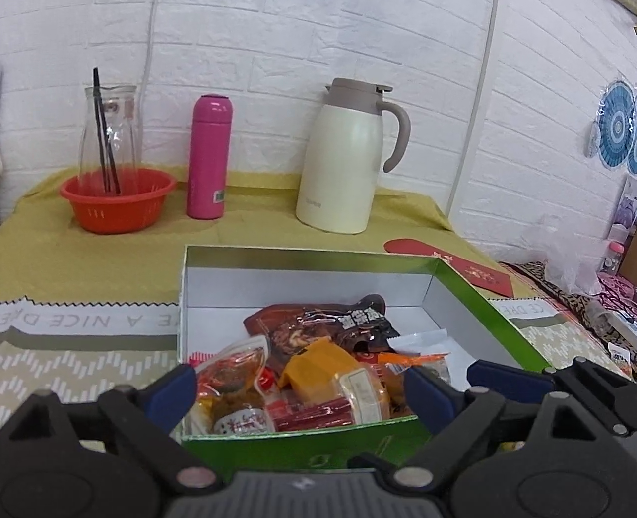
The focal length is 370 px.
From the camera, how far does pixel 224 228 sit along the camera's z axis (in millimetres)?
554

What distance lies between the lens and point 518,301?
51.4 cm

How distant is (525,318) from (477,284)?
97mm

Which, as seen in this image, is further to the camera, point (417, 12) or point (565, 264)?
point (565, 264)

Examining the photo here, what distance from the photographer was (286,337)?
0.320 m

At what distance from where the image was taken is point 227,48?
547 millimetres

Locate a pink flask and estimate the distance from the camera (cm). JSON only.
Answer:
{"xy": [209, 159], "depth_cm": 54.3}

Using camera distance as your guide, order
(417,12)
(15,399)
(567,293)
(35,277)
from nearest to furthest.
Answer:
(15,399) < (35,277) < (417,12) < (567,293)

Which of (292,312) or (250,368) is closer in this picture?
(250,368)

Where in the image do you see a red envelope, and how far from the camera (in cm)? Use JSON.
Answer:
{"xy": [483, 276], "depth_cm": 57.3}

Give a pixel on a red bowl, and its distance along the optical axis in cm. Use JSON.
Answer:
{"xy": [116, 202], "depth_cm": 42.7}

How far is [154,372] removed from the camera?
265 mm

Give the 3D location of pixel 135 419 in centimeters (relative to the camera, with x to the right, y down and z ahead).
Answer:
(-4.4, 3.8, 7.4)

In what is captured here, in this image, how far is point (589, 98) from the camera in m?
0.811

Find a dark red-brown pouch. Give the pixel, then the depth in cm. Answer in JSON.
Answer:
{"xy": [319, 321], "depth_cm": 34.2}

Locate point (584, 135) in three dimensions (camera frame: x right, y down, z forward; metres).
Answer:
(0.808, -0.386, 0.864)

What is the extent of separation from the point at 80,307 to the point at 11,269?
0.469 ft

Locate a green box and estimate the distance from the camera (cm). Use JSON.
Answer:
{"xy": [478, 306], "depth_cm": 34.6}

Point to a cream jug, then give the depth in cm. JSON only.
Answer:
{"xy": [345, 159], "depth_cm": 58.3}

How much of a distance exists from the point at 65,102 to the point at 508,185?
3.277ft

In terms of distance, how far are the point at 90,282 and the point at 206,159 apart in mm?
273

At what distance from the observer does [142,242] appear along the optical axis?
460 mm

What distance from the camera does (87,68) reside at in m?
0.478
